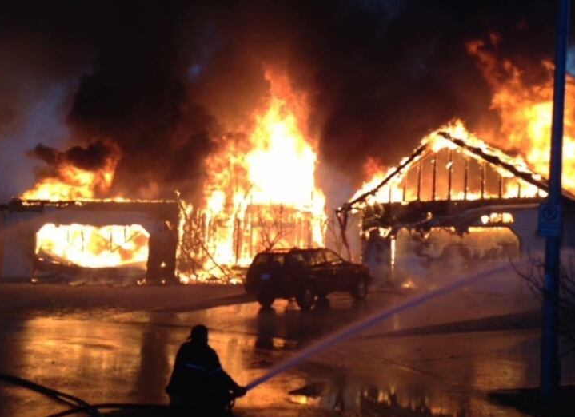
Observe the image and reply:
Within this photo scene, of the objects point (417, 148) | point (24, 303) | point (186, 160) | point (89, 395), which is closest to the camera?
point (89, 395)

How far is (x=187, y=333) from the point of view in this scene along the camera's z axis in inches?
662

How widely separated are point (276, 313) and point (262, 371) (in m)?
9.36

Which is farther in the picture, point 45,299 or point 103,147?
point 103,147

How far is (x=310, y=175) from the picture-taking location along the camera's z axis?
39.9 m

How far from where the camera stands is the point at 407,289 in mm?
28185

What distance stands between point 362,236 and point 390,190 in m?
2.31

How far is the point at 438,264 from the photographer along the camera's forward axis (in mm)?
30232

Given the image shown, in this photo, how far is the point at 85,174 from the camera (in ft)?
126

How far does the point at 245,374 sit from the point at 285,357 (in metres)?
2.01

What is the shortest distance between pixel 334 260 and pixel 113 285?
1148cm

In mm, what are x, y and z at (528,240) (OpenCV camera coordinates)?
(7501, 985, 24561)

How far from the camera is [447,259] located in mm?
30248

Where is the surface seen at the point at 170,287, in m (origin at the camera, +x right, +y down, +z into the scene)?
(-4.56, 3.08, 30.84)

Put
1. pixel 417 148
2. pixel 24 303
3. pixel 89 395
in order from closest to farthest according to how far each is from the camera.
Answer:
1. pixel 89 395
2. pixel 24 303
3. pixel 417 148

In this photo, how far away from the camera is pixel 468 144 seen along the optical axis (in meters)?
27.6

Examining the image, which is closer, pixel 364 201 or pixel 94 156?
pixel 364 201

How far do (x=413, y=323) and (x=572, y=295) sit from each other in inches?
411

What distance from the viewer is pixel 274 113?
40.5m

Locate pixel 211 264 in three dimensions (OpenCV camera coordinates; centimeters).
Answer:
(-328, 243, 3403)

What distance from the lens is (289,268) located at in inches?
881

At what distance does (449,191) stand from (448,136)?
6.74 feet

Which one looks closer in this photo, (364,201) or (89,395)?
(89,395)
